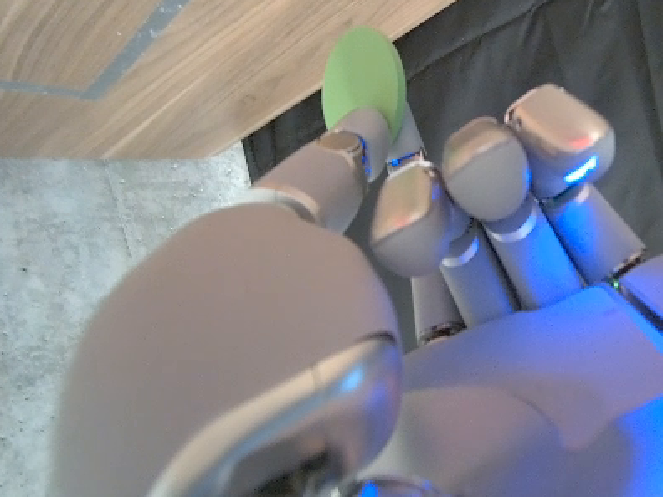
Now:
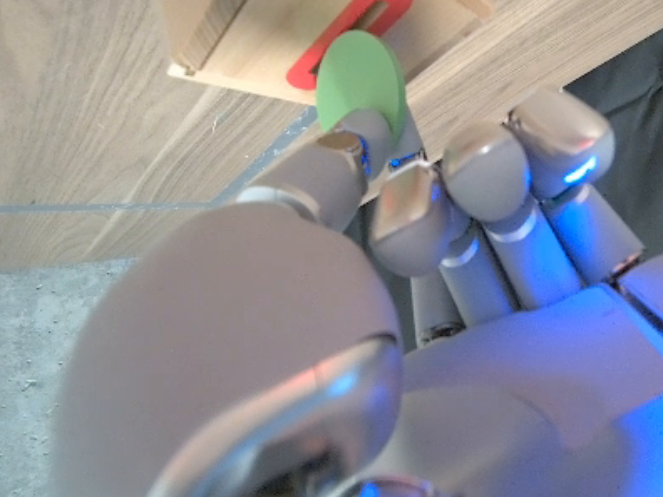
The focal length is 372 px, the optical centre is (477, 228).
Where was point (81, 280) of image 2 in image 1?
out of view
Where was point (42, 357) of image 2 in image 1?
out of view
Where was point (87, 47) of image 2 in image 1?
out of view
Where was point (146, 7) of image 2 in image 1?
out of view
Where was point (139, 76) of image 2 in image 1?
out of view
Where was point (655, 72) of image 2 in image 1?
out of view
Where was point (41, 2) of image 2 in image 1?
out of view
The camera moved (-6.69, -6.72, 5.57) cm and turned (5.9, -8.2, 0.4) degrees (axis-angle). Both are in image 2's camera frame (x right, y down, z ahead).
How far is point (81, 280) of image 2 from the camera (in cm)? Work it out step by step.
In image 1: out of view, so can't triangulate
Estimated depth: about 52.3 cm
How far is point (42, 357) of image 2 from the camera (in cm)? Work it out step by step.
In image 1: out of view, so can't triangulate
Estimated depth: about 48.5 cm
